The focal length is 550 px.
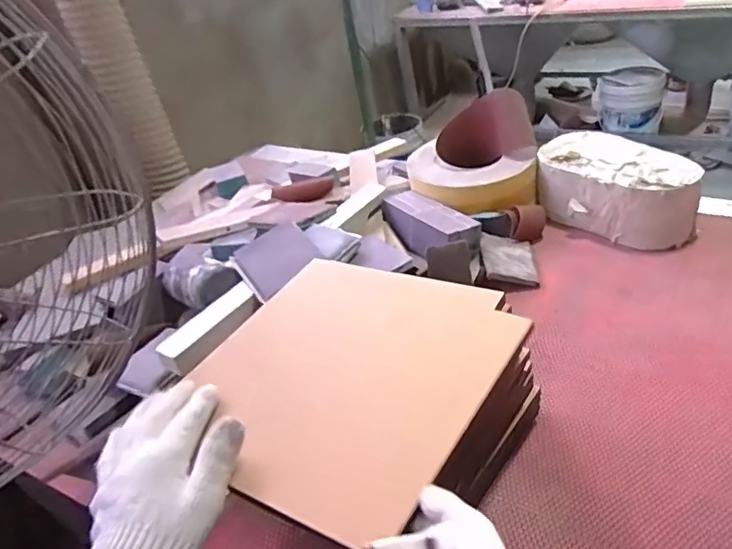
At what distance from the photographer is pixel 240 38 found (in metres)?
2.180

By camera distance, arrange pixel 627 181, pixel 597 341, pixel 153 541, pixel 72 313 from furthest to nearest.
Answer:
pixel 72 313, pixel 627 181, pixel 597 341, pixel 153 541

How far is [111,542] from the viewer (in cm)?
38.7

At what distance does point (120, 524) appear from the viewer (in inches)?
15.38

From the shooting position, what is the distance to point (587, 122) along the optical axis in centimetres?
236.8

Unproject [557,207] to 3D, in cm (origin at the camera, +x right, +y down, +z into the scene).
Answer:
(34.4, -12.0, 95.1)

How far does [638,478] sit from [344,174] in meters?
0.820

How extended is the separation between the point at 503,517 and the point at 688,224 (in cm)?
57.9

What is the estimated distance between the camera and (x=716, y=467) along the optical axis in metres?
0.548

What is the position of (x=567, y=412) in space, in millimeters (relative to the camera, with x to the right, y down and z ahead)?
(255, 174, 657)

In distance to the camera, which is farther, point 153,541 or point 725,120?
point 725,120

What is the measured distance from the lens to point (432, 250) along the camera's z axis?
33.32 inches

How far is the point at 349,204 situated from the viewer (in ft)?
3.230

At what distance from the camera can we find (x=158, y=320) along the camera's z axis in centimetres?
89.4

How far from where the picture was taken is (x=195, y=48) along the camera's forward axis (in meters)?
2.074

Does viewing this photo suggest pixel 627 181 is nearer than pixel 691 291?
No

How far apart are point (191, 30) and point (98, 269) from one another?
4.280 feet

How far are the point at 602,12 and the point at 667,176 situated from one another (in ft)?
5.238

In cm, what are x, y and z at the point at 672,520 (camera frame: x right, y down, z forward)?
(31.9, 25.7, 51.9)

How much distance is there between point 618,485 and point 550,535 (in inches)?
3.94

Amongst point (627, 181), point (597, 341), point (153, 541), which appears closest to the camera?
point (153, 541)

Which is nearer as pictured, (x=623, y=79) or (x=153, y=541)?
(x=153, y=541)

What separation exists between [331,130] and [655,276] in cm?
197.1
